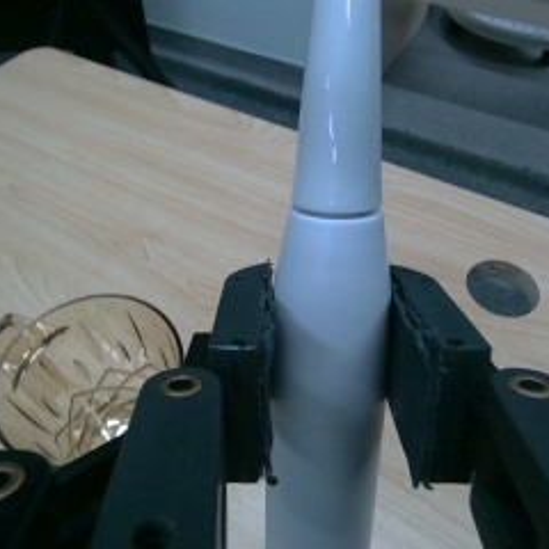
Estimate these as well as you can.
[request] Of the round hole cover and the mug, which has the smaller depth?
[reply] the mug
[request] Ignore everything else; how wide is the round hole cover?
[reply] 5.0 centimetres
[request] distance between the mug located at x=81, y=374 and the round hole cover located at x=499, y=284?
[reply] 28.0 centimetres
